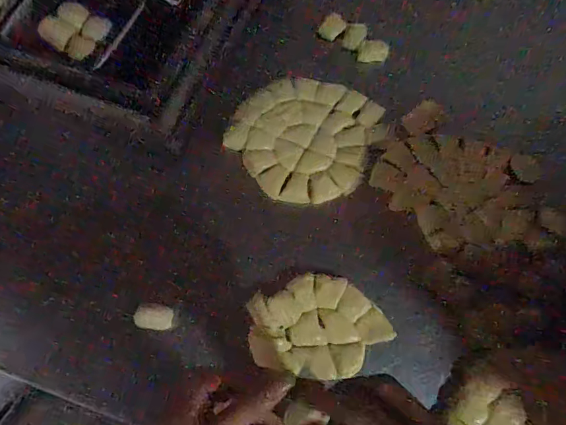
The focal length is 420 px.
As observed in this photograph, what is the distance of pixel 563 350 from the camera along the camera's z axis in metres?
0.456

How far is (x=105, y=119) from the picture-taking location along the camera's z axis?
0.441 meters

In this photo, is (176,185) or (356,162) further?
(356,162)

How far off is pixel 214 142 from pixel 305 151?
11.8 cm

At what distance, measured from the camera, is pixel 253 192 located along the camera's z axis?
0.523 m

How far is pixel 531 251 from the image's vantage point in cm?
49.0

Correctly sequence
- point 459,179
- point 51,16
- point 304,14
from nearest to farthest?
point 51,16 → point 459,179 → point 304,14

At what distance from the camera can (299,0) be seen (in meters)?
0.587

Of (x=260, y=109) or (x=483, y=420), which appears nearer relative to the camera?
(x=483, y=420)

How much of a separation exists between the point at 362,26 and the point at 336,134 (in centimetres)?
17.4

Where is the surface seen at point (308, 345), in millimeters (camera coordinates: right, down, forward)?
(29, 151, 474)

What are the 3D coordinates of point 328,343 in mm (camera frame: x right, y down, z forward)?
(52, 150, 476)

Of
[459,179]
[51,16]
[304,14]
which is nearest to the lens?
[51,16]

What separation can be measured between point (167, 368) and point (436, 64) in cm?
51.3

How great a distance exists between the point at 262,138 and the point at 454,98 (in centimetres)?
26.4

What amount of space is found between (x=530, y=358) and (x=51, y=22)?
0.649 meters

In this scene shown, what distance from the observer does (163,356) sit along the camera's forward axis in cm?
45.5

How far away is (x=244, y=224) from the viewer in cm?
51.3

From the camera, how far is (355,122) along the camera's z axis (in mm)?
555

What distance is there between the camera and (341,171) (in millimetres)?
539

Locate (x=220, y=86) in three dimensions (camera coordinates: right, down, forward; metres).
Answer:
(-0.081, -0.161, 0.532)

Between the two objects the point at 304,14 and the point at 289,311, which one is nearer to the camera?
the point at 289,311

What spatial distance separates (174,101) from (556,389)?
0.540 meters
